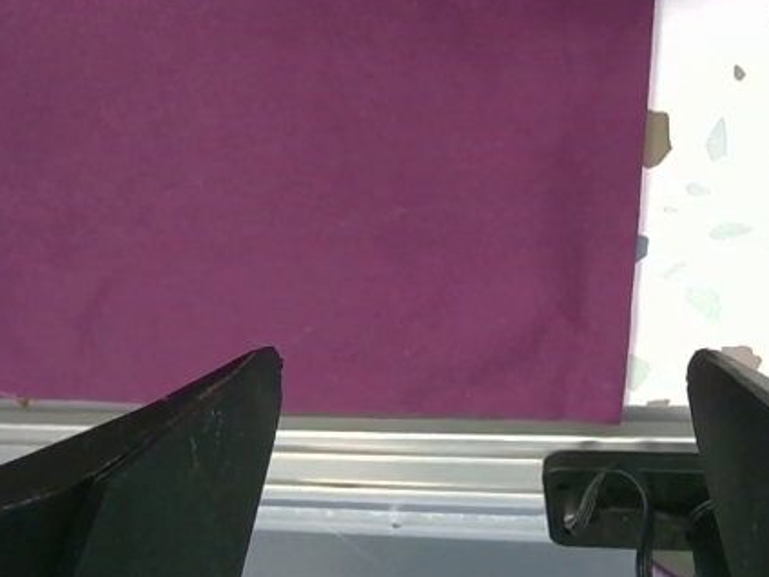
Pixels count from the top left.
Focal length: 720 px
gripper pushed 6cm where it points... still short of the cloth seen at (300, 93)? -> yes
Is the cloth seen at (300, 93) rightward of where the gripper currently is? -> no
